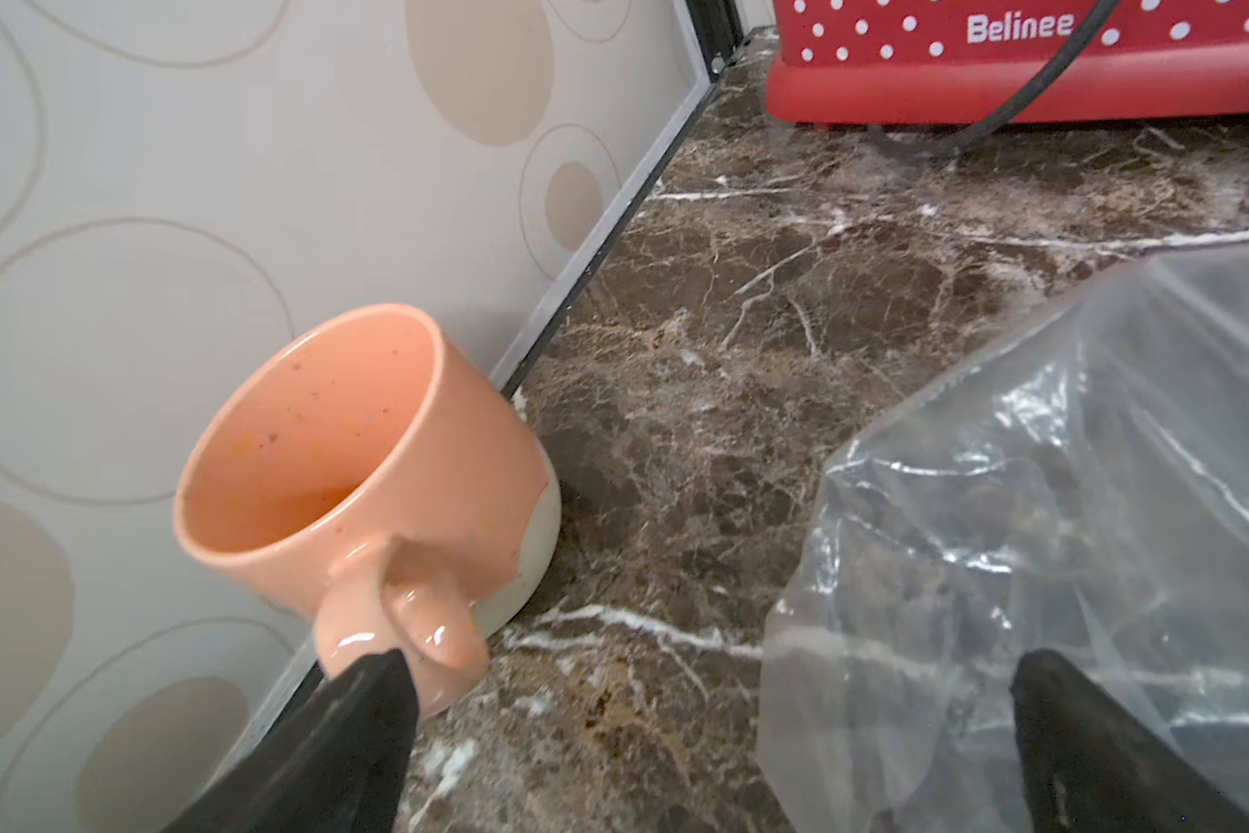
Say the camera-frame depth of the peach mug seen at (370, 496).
approx. 163 mm
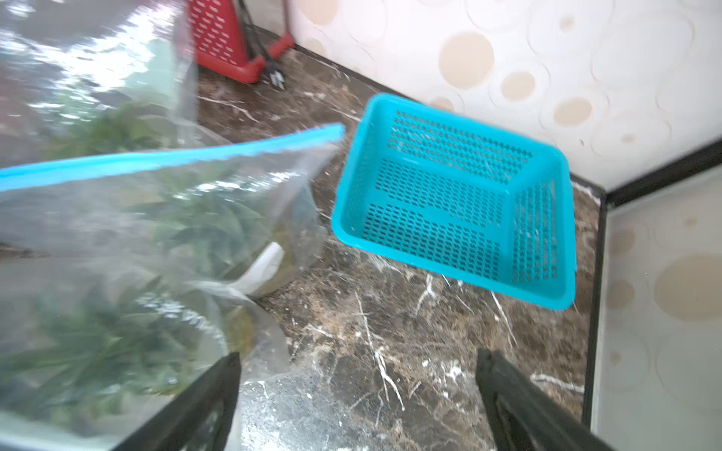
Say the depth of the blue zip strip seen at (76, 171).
approx. 145 mm
